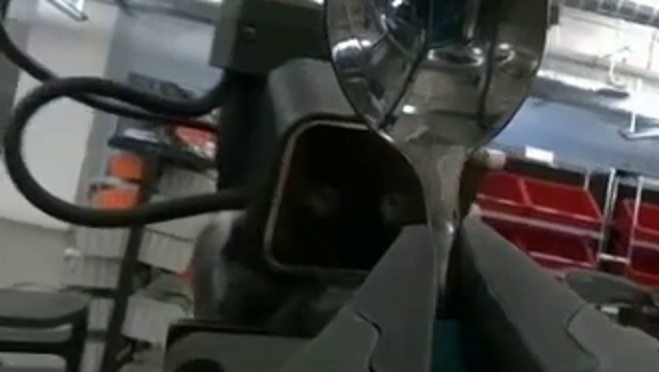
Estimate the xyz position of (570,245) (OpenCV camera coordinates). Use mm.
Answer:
(1614, 391, 4264)

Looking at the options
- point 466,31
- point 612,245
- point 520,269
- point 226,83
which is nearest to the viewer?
point 520,269

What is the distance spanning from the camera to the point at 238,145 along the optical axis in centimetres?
21.9

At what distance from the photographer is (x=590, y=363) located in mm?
61

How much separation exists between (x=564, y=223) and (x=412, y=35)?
4.454 m

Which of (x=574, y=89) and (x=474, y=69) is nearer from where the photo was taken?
(x=474, y=69)

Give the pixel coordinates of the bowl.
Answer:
[434,209]

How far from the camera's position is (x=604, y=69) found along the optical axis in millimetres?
4643

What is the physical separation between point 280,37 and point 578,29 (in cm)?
461.7

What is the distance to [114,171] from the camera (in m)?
2.509

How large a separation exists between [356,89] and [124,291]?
2560 mm

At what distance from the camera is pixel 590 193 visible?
440.4cm

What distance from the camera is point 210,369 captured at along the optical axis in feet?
0.475

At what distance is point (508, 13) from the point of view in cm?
10.6

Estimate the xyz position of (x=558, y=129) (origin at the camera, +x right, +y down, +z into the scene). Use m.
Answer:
(1.782, -0.444, 4.906)

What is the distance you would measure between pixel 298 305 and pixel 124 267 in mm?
2458

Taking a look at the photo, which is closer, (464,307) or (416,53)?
(464,307)

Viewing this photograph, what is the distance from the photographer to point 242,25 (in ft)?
0.700
